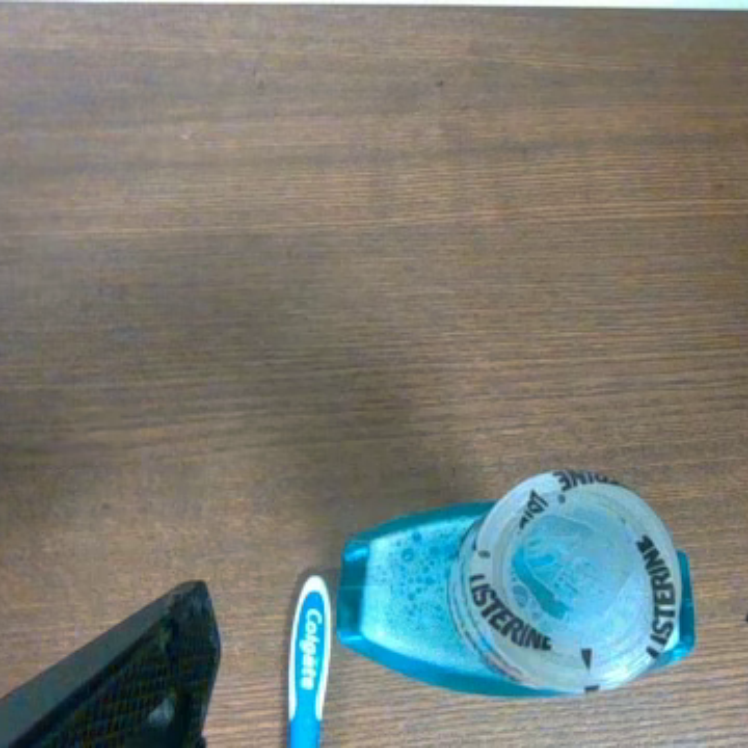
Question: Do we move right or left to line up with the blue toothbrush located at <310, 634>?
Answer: left

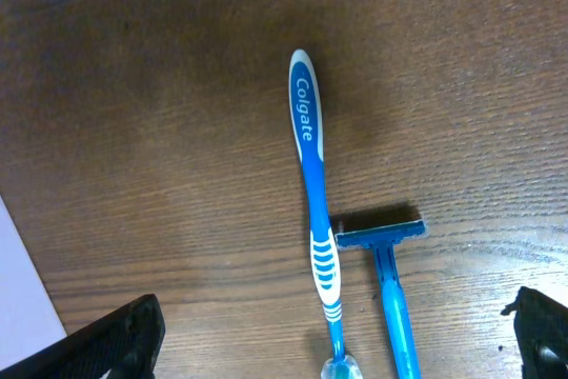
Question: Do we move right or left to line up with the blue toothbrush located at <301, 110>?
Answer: left

